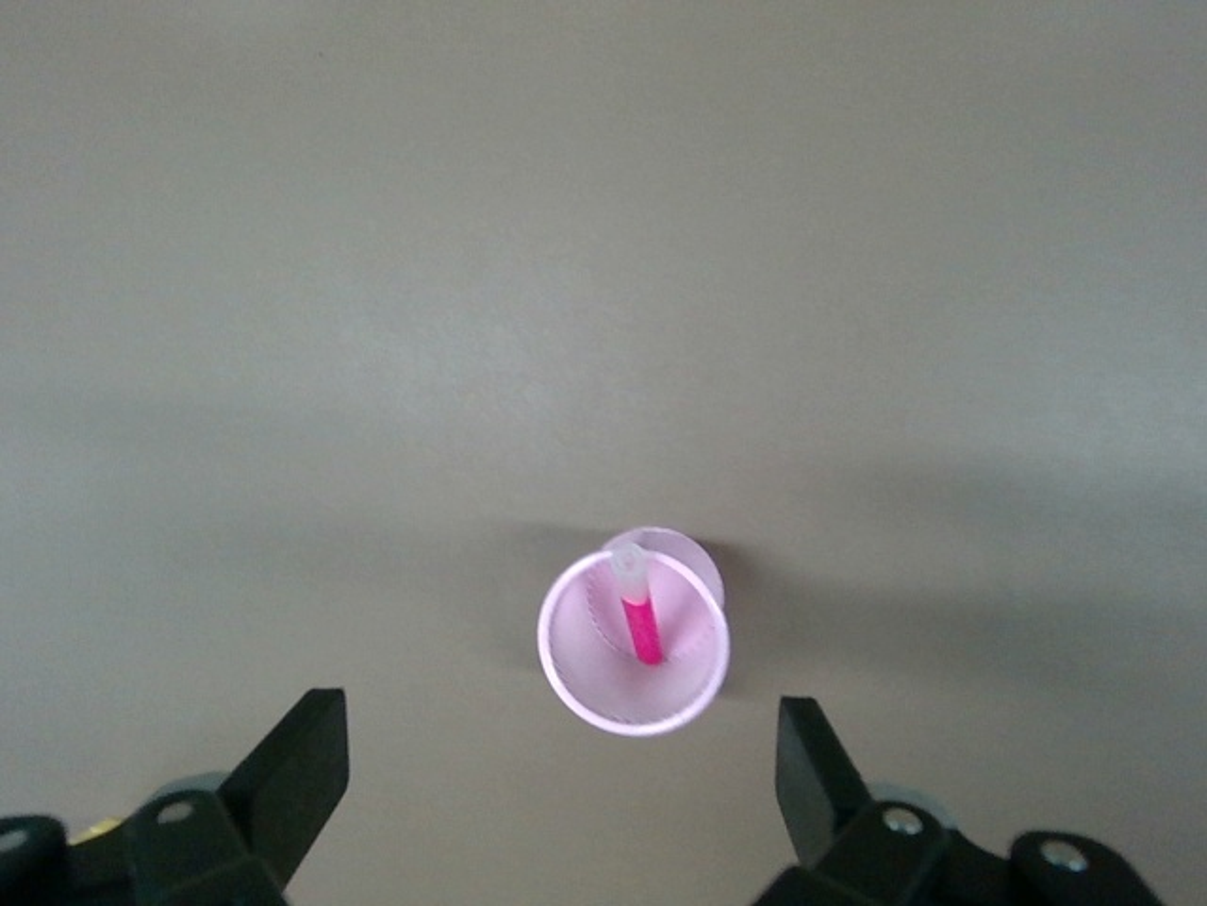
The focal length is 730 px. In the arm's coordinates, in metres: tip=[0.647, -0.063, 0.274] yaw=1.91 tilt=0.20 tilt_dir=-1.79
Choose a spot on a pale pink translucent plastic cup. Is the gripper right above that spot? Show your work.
Pale pink translucent plastic cup: at (627, 697)
Going straight down, the gripper lands at: (672, 575)
Offset right in the image: about -0.021 m
Offset up in the image: about -0.056 m
Image right, in the arm's axes = (cos(yaw), sin(yaw)) = (cos(1.91), sin(1.91)) = (-0.333, 0.943)
Image up, in the arm's axes = (-sin(yaw), cos(yaw)) = (-0.943, -0.333)
Move = offset right * image right + offset up * image up = -0.021 * (-0.333, 0.943) + (-0.056) * (-0.943, -0.333) = (0.060, -0.001) m
New position = tip + move = (0.647, -0.063) + (0.060, -0.001) = (0.707, -0.064) m
Length of the move = sqrt(0.060^2 + (-0.001)^2) = 0.060 m
Lined up (within 0.02 m)? 0.060 >= 0.02, so no
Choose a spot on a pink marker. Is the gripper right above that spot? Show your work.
Pink marker: at (627, 557)
Going straight down, the gripper lands at: (672, 575)
Offset right in the image: about -0.011 m
Offset up in the image: about 0.022 m
Image right, in the arm's axes = (cos(yaw), sin(yaw)) = (cos(1.91), sin(1.91)) = (-0.333, 0.943)
Image up, in the arm's axes = (-sin(yaw), cos(yaw)) = (-0.943, -0.333)
Move = offset right * image right + offset up * image up = -0.011 * (-0.333, 0.943) + 0.022 * (-0.943, -0.333) = (-0.017, -0.018) m
New position = tip + move = (0.647, -0.063) + (-0.017, -0.018) = (0.630, -0.081) m
Length of the move = sqrt((-0.017)^2 + (-0.018)^2) = 0.025 m
Lined up (within 0.02 m)? 0.025 >= 0.02, so no
